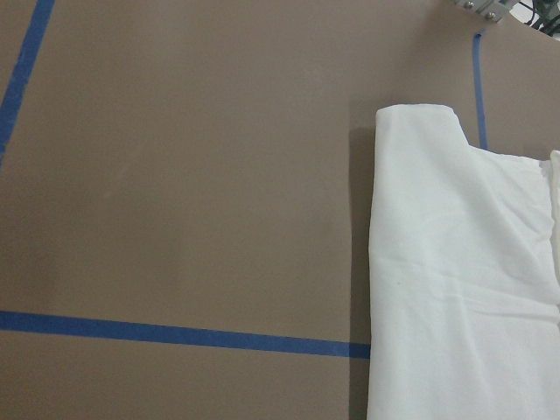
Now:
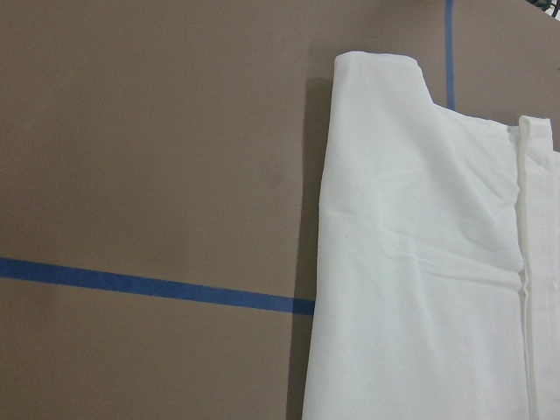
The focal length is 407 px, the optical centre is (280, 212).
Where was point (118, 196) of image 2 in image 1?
[189, 255]
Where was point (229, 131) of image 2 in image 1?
[283, 186]
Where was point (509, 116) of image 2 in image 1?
[540, 151]
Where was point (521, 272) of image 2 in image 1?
[558, 304]
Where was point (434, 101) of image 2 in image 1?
[470, 144]
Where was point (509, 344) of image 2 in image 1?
[554, 377]
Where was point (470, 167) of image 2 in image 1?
[506, 205]
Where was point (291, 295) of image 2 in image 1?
[347, 340]
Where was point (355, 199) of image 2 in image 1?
[403, 245]
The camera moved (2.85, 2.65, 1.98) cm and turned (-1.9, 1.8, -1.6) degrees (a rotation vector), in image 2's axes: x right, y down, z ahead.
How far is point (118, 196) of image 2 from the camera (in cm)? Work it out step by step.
Match in image 1: (189, 255)
Lens distortion: small
Corrected for the turn = (189, 255) rotated by (1.9, -1.8, 1.6) degrees = (175, 239)
Shift in x = 175 - 118 = 57 px
Pixels from centre = 175 - 280 = -105 px
Depth = (focal length * move right - pixels from centre * move ahead) / shift = (407 * 2.85 - (-105) * 1.98) / 57 = (1159.95 - (-207.9)) / 57 = 1367.85 / 57 = 24.0 cm
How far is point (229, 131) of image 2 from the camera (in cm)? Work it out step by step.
Match in image 1: (283, 186)
Lens distortion: small
Corrected for the turn = (283, 186) rotated by (1.9, -1.8, 1.6) degrees = (271, 172)
Shift in x = 271 - 229 = 42 px
Pixels from centre = 271 - 280 = -9 px
Depth = (focal length * move right - pixels from centre * move ahead) / shift = (407 * 2.85 - (-9) * 1.98) / 42 = (1159.95 - (-17.82)) / 42 = 1177.77 / 42 = 28.0 cm
